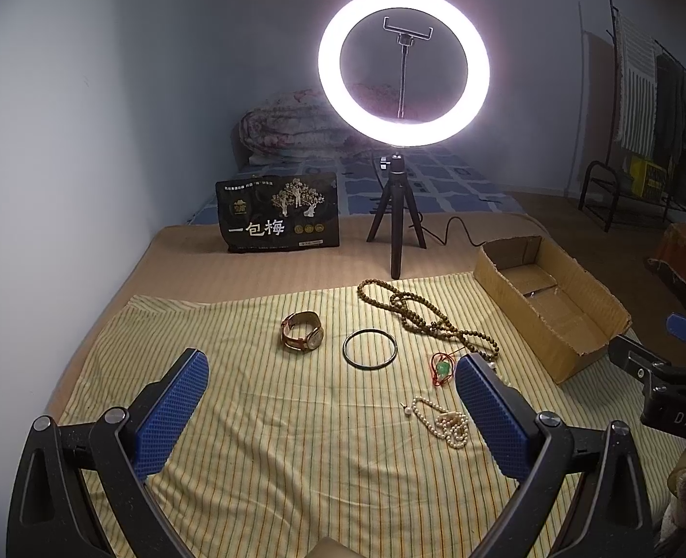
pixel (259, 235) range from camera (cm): 57
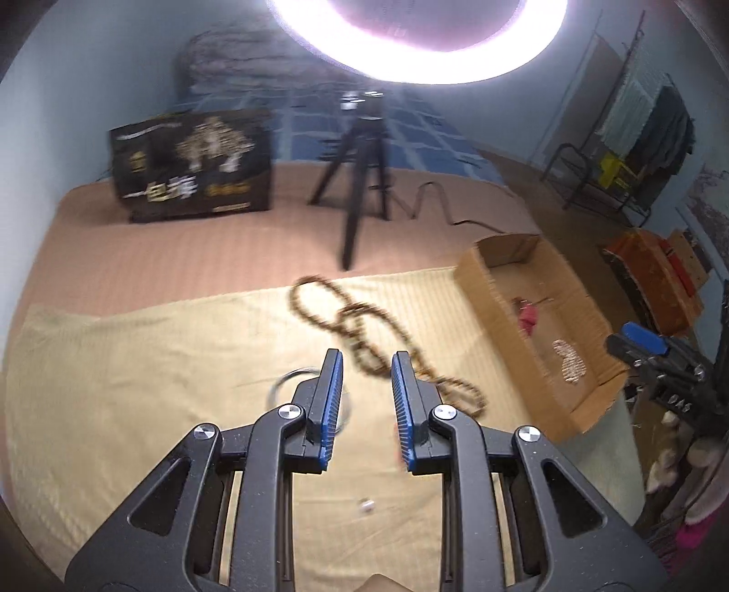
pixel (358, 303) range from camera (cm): 30
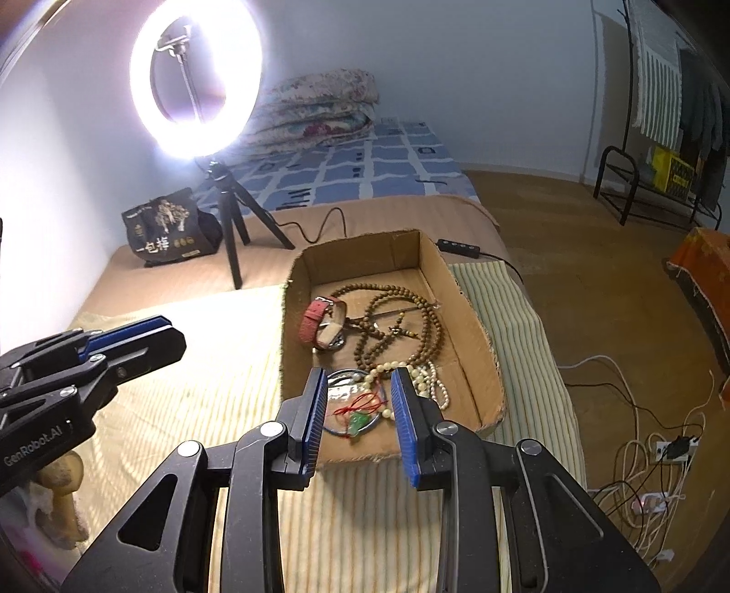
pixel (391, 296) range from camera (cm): 35
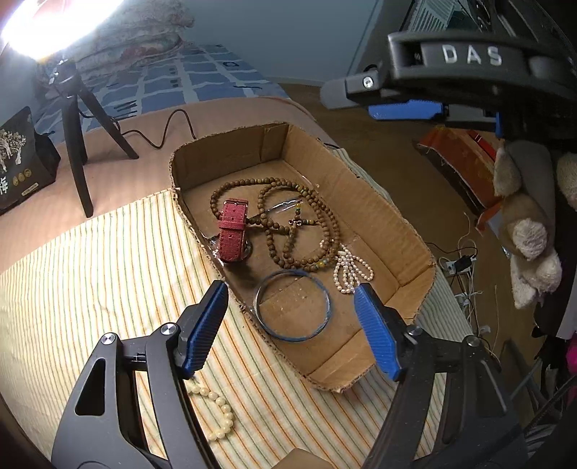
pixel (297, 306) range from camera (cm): 20
